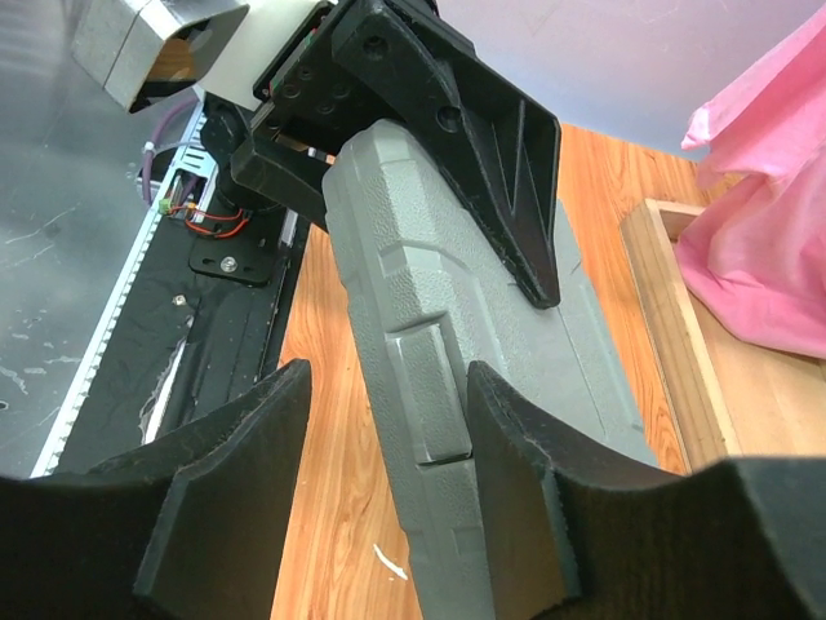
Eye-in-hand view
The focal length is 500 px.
fingertips → the grey case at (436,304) ... 26 mm
